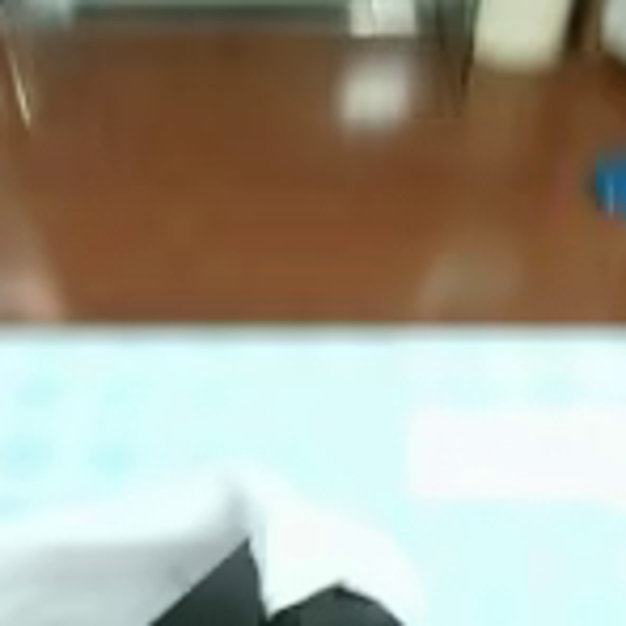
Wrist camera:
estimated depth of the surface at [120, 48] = 44.9 inches
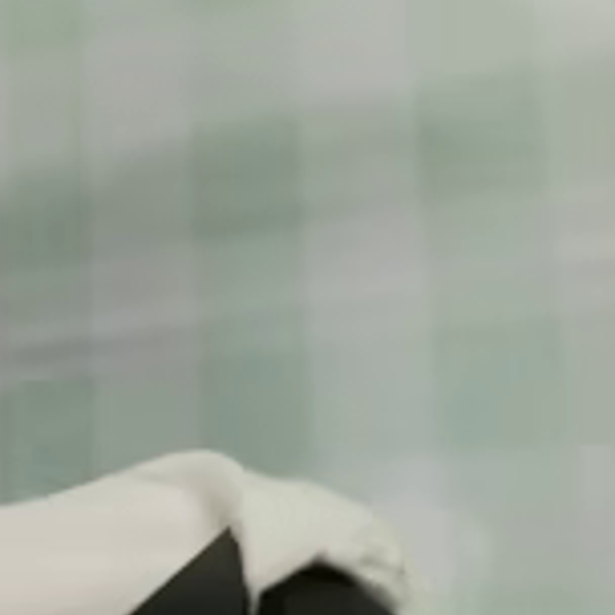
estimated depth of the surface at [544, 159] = 11.9 inches
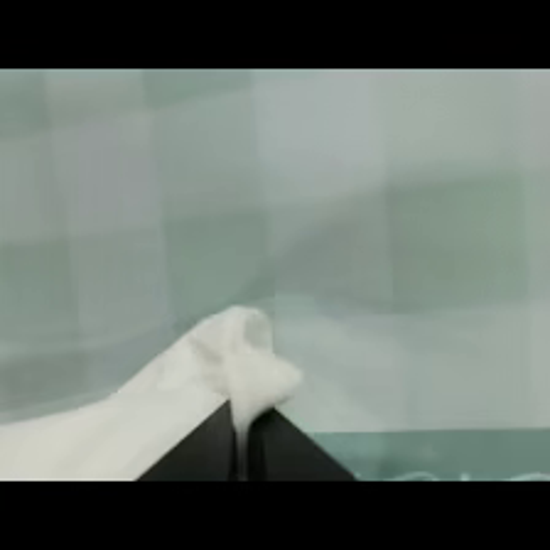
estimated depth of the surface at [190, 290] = 7.9 inches
